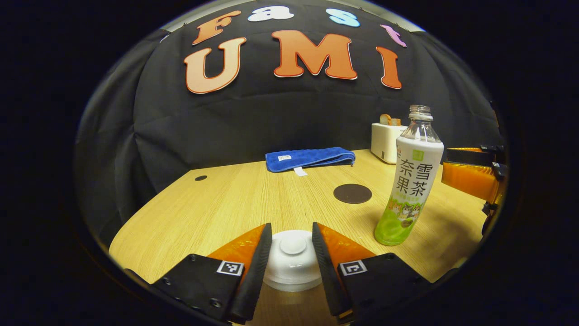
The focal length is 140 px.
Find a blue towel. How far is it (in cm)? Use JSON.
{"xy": [306, 157], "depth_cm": 56.5}
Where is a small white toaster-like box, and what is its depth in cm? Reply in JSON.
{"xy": [386, 132], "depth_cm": 42.7}
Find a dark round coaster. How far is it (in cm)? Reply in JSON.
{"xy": [353, 194], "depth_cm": 32.0}
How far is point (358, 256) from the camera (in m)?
0.072
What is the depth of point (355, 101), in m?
0.501
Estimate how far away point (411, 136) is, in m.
0.107
